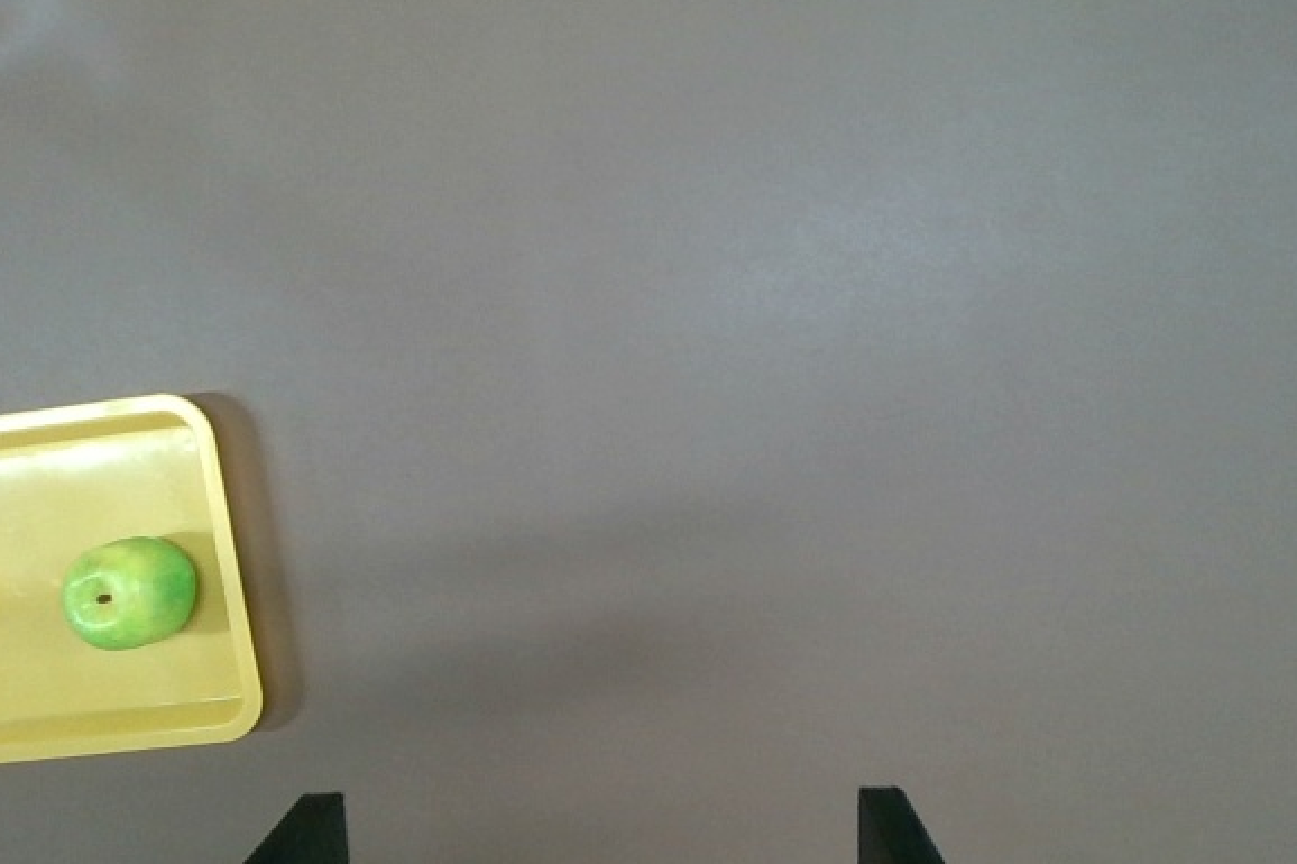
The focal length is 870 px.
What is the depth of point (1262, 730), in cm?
62.3
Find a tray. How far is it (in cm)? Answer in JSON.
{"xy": [43, 485], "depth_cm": 65.9}
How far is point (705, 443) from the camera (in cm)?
62.4
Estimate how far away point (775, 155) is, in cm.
59.4
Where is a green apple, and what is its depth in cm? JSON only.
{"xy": [129, 593], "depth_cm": 59.0}
